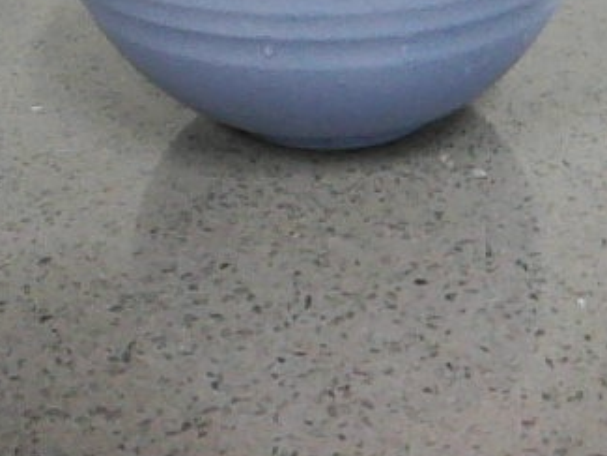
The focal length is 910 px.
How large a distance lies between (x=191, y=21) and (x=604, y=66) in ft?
0.505

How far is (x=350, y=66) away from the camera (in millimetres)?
213

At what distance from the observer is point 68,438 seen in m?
0.177

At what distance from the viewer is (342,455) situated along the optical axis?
6.59 inches

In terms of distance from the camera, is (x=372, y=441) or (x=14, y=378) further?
(x=14, y=378)

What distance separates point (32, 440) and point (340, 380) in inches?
2.32

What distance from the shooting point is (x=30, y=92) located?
306mm

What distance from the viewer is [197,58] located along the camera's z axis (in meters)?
0.223

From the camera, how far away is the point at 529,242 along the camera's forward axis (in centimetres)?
22.0

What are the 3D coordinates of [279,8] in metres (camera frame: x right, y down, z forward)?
(-0.005, -0.047, 0.203)

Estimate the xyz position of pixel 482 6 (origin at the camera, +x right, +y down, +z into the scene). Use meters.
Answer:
(0.041, -0.050, 0.210)

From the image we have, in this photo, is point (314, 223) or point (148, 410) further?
point (314, 223)

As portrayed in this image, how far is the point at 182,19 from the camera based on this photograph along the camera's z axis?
0.215 metres

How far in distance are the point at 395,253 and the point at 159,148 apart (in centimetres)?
8.6

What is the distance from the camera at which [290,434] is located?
173mm

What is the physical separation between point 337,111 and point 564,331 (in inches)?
3.13

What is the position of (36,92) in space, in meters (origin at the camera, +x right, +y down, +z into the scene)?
(-0.083, -0.042, 0.306)

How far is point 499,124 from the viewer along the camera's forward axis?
10.71 inches

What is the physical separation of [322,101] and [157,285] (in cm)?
5.8

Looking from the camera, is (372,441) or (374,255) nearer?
(372,441)

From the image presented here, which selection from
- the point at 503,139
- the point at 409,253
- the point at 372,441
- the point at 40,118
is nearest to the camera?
the point at 372,441

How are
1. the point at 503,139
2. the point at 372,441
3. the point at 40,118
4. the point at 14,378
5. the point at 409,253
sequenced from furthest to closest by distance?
the point at 40,118 → the point at 503,139 → the point at 409,253 → the point at 14,378 → the point at 372,441

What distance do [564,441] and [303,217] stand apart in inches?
3.77
